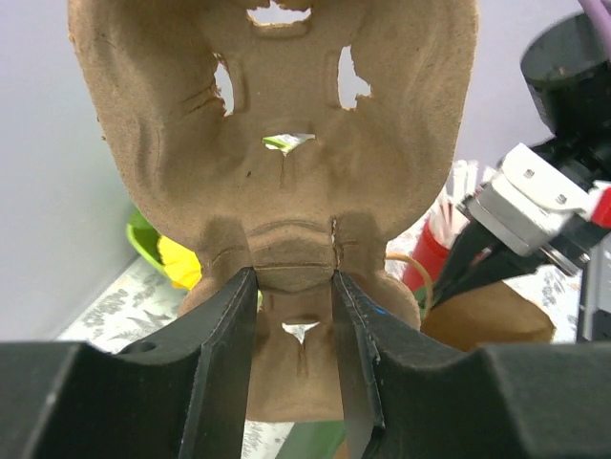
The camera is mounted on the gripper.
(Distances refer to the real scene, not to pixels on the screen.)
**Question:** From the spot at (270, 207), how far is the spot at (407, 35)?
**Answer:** 70 mm.

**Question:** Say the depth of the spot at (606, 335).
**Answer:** 600 mm.

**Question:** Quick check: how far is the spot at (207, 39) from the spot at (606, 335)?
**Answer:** 748 mm.

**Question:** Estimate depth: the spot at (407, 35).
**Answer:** 105 mm.

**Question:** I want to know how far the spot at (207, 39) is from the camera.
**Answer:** 126 mm.

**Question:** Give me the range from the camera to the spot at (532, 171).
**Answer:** 208 mm.

